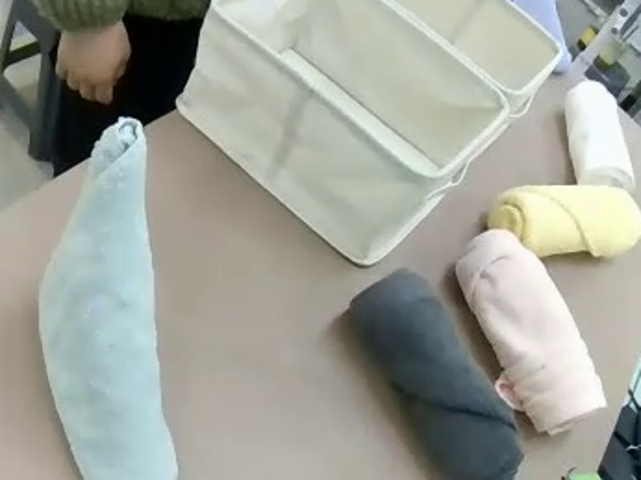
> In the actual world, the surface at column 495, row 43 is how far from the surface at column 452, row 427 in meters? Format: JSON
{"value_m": 0.594}
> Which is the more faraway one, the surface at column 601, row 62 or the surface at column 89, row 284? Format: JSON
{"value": "surface at column 601, row 62"}
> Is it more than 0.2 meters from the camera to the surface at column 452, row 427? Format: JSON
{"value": true}
